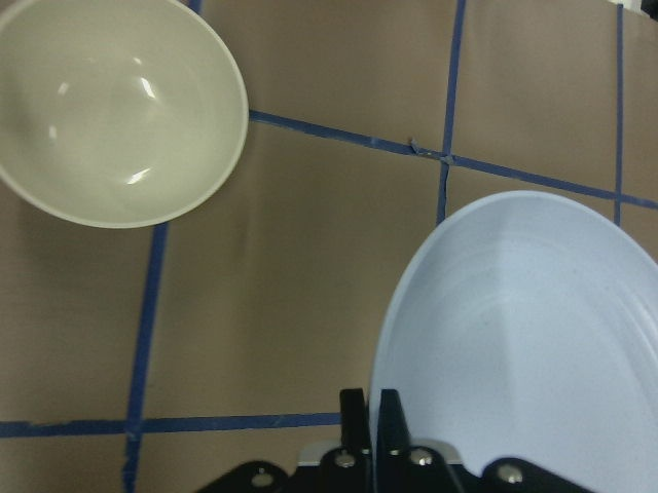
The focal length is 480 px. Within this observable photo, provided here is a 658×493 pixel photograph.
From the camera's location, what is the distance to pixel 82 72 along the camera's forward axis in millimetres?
328

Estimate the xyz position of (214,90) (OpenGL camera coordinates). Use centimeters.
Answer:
(-8.3, 11.2, -33.9)

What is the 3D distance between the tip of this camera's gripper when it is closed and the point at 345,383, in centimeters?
24.8

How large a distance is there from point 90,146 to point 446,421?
0.291m

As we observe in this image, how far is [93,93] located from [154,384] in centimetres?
21.0

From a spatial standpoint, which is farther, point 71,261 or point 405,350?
point 71,261

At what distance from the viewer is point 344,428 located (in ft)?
0.434

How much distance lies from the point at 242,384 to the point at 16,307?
0.533 ft

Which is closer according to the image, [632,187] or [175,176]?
[175,176]

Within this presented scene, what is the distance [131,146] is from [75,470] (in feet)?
0.741

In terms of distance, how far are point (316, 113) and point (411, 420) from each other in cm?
29.4

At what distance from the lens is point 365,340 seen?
16.22 inches

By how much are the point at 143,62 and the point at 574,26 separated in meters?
0.470

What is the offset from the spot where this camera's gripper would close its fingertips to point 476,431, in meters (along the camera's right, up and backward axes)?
(0.045, -0.016, -0.030)

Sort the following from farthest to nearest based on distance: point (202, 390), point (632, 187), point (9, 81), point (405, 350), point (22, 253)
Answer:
point (632, 187)
point (202, 390)
point (22, 253)
point (9, 81)
point (405, 350)

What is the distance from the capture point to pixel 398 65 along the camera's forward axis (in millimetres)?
443

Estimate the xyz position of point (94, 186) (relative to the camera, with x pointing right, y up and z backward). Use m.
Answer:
(-0.162, 0.042, -0.325)

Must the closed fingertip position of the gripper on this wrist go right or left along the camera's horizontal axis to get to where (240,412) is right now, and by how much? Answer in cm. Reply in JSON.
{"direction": "left", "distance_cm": 8.3}

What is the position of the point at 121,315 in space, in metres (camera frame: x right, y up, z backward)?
(-0.148, -0.048, -0.337)

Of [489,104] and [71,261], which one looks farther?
[489,104]

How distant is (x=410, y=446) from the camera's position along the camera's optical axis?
121 mm

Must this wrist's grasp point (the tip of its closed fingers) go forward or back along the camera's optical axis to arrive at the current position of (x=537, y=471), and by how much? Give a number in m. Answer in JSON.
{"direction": "back", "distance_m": 0.054}

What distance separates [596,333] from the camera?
20.7cm

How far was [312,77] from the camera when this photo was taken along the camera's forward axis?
16.04 inches

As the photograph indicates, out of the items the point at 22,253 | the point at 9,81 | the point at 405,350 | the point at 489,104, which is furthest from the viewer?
the point at 489,104

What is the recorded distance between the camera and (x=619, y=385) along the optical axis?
209 mm

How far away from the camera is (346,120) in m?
0.419
